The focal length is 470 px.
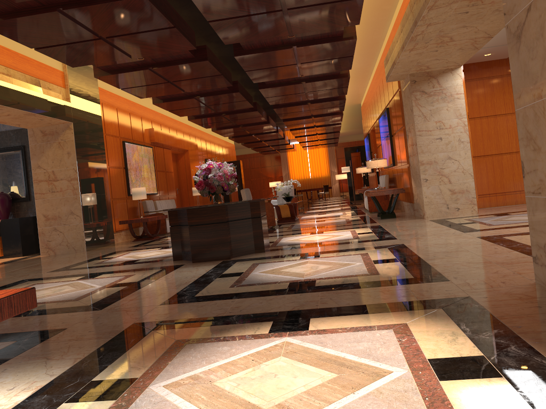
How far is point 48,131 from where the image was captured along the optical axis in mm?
10043

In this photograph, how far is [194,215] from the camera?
6214 millimetres

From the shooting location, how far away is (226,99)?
11965 millimetres

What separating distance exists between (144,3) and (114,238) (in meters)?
6.85

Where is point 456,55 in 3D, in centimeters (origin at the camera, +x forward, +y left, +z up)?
(784, -304, 216)

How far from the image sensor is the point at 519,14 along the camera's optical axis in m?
3.04

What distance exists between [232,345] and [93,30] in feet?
17.6

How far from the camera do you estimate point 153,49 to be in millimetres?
7529

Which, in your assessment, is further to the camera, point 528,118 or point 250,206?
point 250,206

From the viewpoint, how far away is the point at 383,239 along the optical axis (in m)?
6.51

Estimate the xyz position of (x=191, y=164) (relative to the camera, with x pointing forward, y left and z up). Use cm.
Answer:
(1798, 310, 81)

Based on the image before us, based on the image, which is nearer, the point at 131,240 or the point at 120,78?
the point at 120,78

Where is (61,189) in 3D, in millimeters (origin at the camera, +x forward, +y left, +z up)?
(10008, 4489, -78)

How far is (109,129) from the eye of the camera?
11.7m

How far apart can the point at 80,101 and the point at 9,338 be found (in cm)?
802

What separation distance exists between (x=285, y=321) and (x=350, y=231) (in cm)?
520

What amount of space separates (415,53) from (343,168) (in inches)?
386

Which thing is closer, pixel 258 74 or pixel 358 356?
pixel 358 356

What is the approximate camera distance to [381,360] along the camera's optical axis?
2.15 metres

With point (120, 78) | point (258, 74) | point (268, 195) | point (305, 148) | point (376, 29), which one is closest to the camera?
point (120, 78)

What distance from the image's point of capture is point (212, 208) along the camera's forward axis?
618 cm

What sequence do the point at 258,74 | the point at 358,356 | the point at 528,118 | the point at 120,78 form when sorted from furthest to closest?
the point at 258,74 > the point at 120,78 > the point at 528,118 > the point at 358,356

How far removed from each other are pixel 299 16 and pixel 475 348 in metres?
5.62
